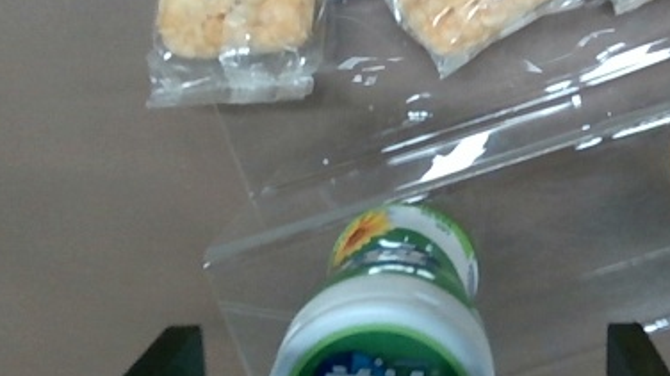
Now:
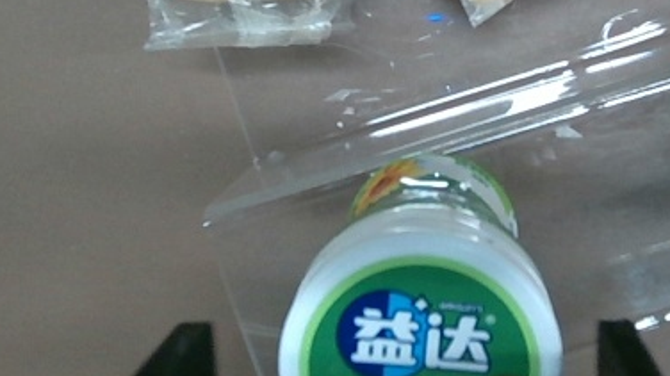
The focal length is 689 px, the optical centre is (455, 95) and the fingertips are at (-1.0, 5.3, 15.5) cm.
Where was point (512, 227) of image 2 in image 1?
[471, 270]
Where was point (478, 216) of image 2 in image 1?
[433, 279]
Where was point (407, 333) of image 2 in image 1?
out of view
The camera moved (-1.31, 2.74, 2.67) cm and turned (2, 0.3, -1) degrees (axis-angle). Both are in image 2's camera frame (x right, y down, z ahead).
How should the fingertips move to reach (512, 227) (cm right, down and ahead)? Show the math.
Same point in image 1: (471, 270)
Lens distortion: small
Corrected for the turn = (471, 270) rotated by (-2, -0.3, 1) degrees = (464, 296)
Parallax in y = 296 − 227 = 69 px
Pixels from centre = 296 − 95 = 201 px
Depth = (focal length × move down − pixels from centre × move ahead) ÷ parallax = (689 × 2.74 − 201 × 2.67) ÷ 69 = (1887.86 − 536.67) ÷ 69 = 1351.19 ÷ 69 = 19.6 cm
Right of the camera = (x − centre x) × depth ÷ focal length = (512 − 455) × 19.6 ÷ 689 = 1.6 cm
Down from the camera = (y − centre y) × depth ÷ focal length = (227 − 95) × 19.6 ÷ 689 = 3.8 cm
Offset = (right, down, depth) − fingertips = (1.6, 3.8, 19.6) − (-1.0, 5.3, 15.5) = (2.6, -1.5, 4.1) cm
Between the fingers? no
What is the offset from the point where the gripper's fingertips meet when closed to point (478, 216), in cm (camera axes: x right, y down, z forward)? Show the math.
Same point in image 1: (433, 279)
Lens distortion: small
Corrected for the turn = (433, 279) rotated by (-2, -0.3, 1) degrees = (426, 305)
Parallax in y = 305 − 216 = 89 px
Pixels from centre = 305 − 95 = 210 px
Depth = (focal length × move down − pixels from centre × move ahead) ÷ parallax = (689 × 2.74 − 210 × 2.67) ÷ 89 = (1887.86 − 560.7) ÷ 89 = 1327.16 ÷ 89 = 14.9 cm
Right of the camera = (x − centre x) × depth ÷ focal length = (478 − 455) × 14.9 ÷ 689 = 0.5 cm
Down from the camera = (y − centre y) × depth ÷ focal length = (216 − 95) × 14.9 ÷ 689 = 2.6 cm
Offset = (right, down, depth) − fingertips = (0.5, 2.6, 14.9) − (-1.0, 5.3, 15.5) = (1.5, -2.7, -0.6) cm
Between the fingers? no
